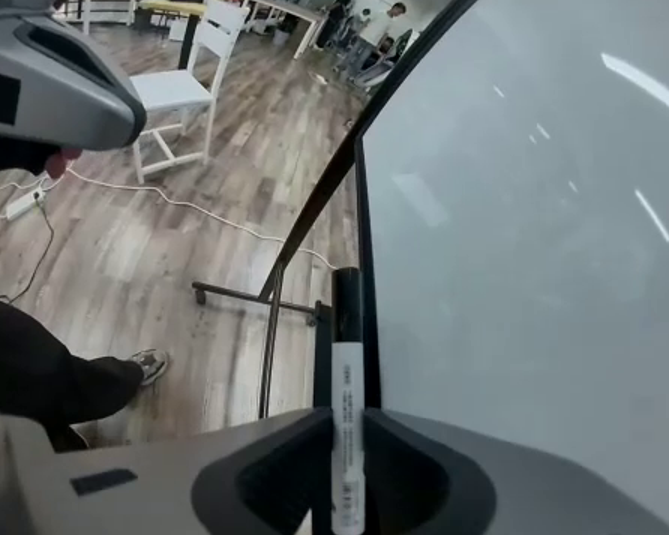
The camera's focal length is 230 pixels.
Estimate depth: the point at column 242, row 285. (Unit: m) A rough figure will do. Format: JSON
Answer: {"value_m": 0.99}
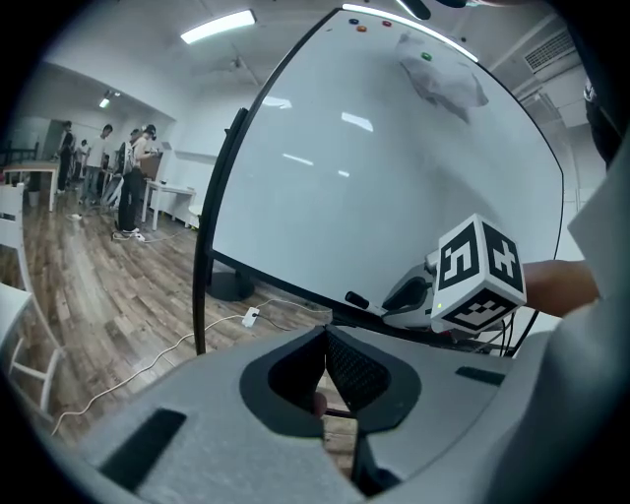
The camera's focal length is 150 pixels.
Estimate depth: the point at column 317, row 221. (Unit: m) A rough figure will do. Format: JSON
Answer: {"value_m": 0.27}
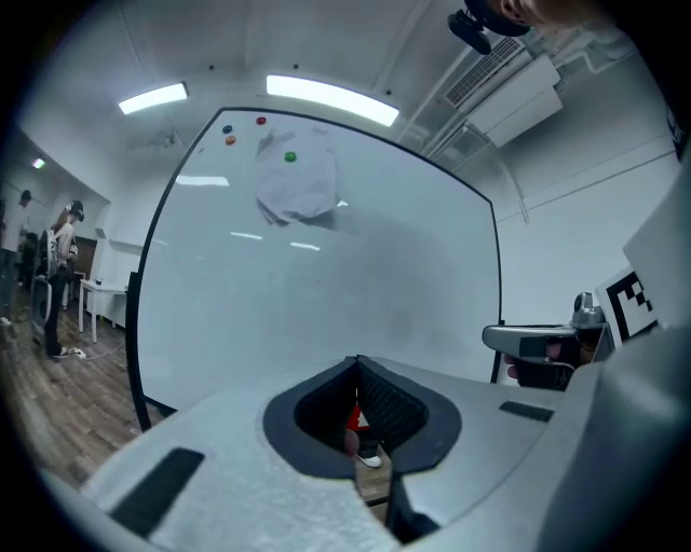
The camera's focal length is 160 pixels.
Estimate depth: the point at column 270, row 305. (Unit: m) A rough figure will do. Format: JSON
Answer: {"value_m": 0.32}
